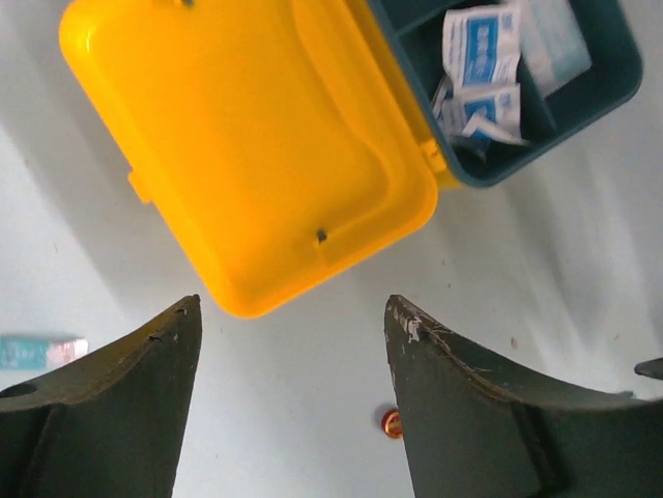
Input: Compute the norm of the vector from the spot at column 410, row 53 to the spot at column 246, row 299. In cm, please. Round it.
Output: 19 centimetres
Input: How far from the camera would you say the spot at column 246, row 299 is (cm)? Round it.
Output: 29 centimetres
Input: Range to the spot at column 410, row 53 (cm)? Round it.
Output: 29 centimetres
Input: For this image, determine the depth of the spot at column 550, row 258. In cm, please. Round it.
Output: 45 centimetres
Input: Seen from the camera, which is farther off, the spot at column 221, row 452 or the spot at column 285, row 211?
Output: the spot at column 221, row 452
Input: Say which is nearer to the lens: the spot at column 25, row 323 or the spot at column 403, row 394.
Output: the spot at column 403, row 394
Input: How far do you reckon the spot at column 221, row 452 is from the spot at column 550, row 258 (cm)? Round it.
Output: 36 centimetres
